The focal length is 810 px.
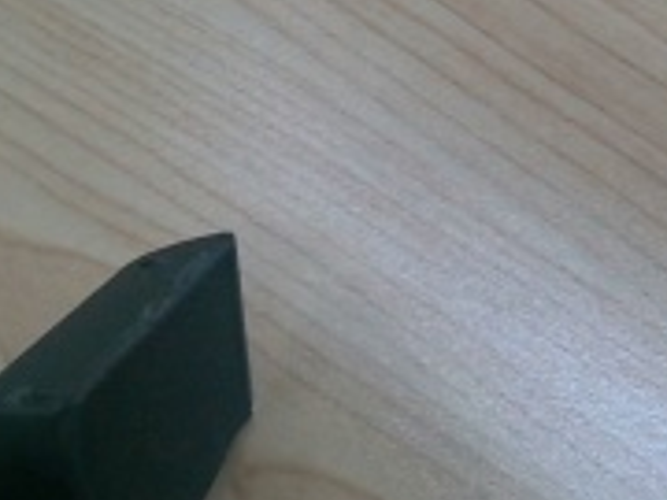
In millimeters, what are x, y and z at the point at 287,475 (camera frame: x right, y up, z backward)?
(-5, -27, -101)

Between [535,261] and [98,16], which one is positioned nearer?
[535,261]

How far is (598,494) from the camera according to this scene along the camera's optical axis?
0.302ft

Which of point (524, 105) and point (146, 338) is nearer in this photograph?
point (146, 338)

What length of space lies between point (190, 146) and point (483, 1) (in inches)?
2.04

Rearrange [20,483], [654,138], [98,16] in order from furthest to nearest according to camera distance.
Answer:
[98,16] → [654,138] → [20,483]

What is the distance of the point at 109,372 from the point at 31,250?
5.9 cm

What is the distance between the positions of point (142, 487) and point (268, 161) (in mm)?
59

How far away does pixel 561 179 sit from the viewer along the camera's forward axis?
11.2 centimetres

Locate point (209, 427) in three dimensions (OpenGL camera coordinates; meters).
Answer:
(-0.012, -0.018, -0.086)

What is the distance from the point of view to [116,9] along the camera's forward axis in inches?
5.60

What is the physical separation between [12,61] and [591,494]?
111 millimetres

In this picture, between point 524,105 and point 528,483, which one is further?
point 524,105

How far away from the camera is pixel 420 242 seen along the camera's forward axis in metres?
0.112

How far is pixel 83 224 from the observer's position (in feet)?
0.404

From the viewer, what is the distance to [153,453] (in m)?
0.076

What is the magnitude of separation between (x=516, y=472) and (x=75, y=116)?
8.5 cm

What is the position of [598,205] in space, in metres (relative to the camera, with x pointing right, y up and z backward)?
(0.037, 0.006, -0.109)

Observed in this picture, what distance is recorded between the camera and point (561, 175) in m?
0.113

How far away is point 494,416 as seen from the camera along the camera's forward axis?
0.324 ft

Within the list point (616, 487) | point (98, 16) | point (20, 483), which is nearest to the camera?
point (20, 483)

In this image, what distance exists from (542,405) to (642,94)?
5.1 centimetres

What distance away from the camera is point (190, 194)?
12.2cm
